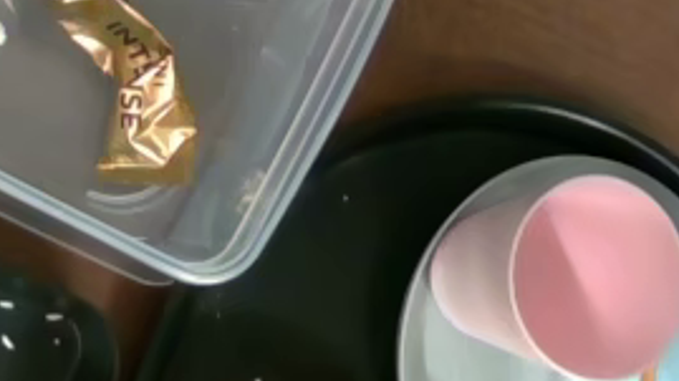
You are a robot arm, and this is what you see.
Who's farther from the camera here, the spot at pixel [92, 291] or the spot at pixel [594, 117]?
the spot at pixel [594, 117]
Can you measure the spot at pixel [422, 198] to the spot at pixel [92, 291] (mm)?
159 millimetres
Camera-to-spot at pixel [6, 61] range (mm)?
323 millimetres
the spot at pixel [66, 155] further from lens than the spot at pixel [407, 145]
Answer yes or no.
no
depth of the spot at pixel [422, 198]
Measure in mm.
395 millimetres
